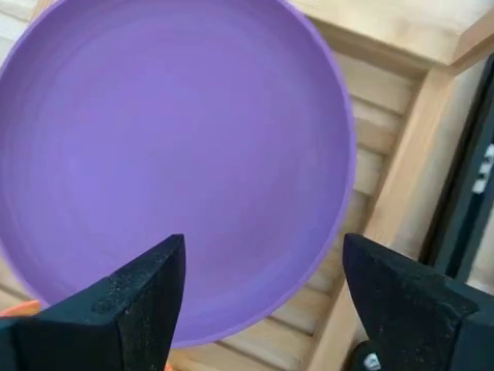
Query: Where does the purple plate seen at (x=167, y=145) sit laterally compared with the fingertips? Give it in mm. Just the number. Positive means left.
Result: 52
Query: Would the purple plate remain out ahead of the end effector after it moves 60mm forward?
Result: yes
